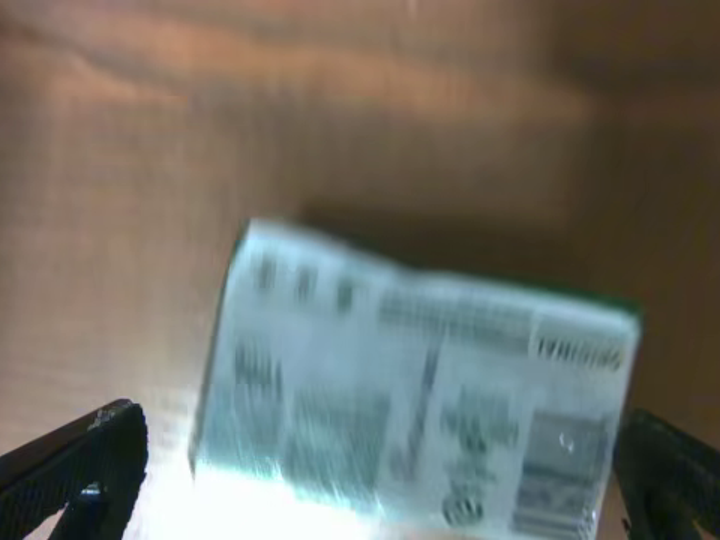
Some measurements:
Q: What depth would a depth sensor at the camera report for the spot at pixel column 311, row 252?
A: The spot at pixel column 311, row 252 sits about 10.1 cm away.
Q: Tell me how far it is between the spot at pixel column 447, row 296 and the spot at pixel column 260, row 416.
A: About 4.5 cm apart.
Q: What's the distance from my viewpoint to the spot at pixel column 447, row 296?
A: About 9.7 cm.
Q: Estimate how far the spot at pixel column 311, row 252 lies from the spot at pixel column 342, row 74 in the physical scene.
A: ~6.1 cm
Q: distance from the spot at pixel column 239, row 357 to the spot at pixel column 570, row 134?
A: 10.1 cm or so.
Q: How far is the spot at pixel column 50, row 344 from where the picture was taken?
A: Somewhere near 14.0 cm.
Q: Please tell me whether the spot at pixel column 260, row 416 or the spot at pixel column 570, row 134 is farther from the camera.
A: The spot at pixel column 570, row 134 is more distant.
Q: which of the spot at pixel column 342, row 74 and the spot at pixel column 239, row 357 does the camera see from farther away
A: The spot at pixel column 342, row 74.
